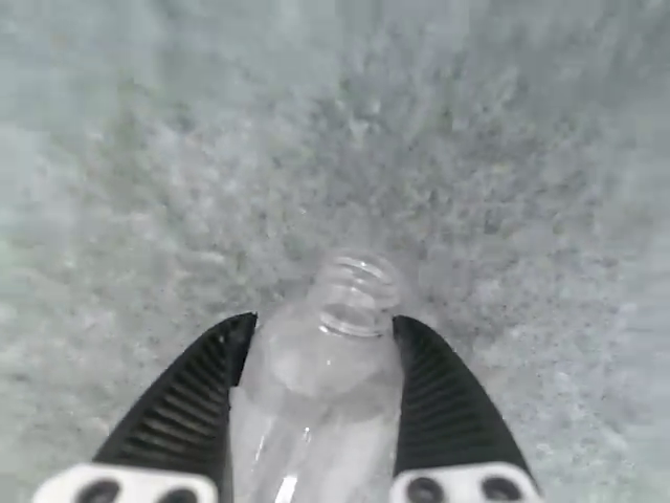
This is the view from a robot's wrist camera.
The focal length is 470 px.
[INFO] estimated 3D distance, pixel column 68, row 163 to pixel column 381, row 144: 89 millimetres
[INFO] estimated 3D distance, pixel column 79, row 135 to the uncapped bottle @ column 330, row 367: 99 millimetres
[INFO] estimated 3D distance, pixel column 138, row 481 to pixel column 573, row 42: 140 millimetres
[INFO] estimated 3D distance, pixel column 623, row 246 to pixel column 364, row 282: 83 millimetres
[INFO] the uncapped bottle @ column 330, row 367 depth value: 149 millimetres
